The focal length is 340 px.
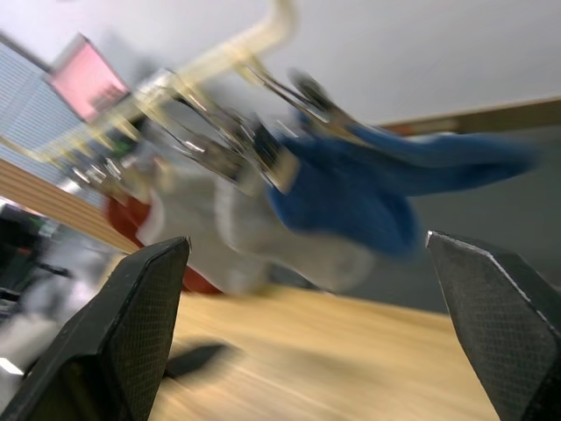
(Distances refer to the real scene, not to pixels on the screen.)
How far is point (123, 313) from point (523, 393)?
77 millimetres

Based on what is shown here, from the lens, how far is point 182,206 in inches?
11.19

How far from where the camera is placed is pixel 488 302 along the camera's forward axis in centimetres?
7.5

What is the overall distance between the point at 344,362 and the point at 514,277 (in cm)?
28.9

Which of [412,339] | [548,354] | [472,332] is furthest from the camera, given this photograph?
[412,339]

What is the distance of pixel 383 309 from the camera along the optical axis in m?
0.324

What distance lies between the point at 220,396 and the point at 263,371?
0.208 ft

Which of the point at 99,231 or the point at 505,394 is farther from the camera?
the point at 99,231

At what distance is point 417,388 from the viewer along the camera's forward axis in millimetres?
280

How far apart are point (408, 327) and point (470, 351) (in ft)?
0.798

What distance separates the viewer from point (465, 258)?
0.278 ft

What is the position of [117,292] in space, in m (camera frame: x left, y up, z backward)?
(0.033, -0.017, -0.068)

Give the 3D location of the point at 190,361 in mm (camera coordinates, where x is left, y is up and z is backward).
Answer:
(63, -107, -239)

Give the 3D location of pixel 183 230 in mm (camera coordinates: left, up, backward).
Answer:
(83, -19, -296)

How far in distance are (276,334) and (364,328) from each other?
0.337ft

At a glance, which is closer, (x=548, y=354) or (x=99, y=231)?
(x=548, y=354)

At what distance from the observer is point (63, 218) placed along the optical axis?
0.527 meters

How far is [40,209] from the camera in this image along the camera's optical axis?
1.665 ft

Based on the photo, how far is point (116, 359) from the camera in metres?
0.060

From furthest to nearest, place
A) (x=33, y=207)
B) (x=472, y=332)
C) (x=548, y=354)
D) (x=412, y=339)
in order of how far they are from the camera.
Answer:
(x=33, y=207)
(x=412, y=339)
(x=472, y=332)
(x=548, y=354)

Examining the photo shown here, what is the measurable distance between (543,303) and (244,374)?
14.43 inches

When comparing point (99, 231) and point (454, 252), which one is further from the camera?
point (99, 231)

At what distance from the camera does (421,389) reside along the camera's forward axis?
10.93 inches
